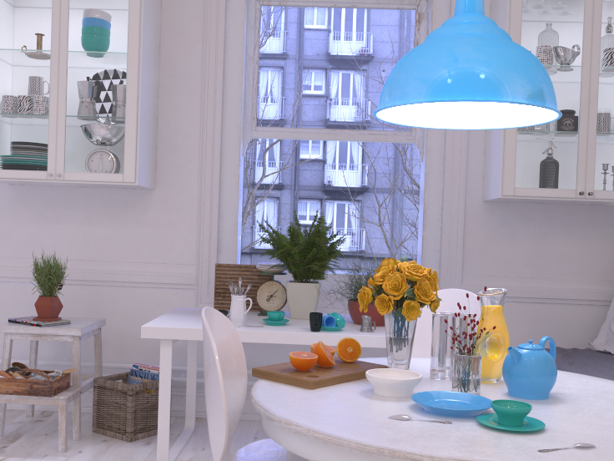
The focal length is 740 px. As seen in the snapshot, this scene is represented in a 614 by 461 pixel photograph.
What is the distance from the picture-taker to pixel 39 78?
369cm

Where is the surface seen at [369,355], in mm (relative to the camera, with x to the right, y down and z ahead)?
(345, 685, 4053)

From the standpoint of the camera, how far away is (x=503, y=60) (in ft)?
6.79

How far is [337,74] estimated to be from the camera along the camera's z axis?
13.8ft

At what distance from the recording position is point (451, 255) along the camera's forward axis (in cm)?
404

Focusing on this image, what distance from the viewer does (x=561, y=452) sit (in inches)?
56.9

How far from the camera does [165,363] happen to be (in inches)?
122

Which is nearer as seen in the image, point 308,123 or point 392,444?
point 392,444

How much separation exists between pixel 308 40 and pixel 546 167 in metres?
1.50

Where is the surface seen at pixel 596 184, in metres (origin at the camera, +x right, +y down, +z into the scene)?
(1.42, -0.22, 3.64)

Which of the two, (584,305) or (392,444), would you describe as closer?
(392,444)

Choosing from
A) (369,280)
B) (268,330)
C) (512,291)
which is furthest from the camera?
(512,291)

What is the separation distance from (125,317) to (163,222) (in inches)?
22.4

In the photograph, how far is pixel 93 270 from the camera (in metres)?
4.07

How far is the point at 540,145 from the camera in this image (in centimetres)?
364

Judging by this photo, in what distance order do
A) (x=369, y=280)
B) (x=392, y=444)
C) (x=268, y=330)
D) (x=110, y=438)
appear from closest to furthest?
(x=392, y=444) < (x=369, y=280) < (x=268, y=330) < (x=110, y=438)

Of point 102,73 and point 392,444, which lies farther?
point 102,73

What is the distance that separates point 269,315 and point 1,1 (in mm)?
2087

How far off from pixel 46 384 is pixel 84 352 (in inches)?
31.7

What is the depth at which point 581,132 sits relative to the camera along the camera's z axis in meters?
3.63

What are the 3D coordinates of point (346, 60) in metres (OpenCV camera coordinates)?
(0.22, -0.96, 4.20)

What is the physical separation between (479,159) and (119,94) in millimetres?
1923

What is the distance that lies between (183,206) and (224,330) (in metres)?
2.20
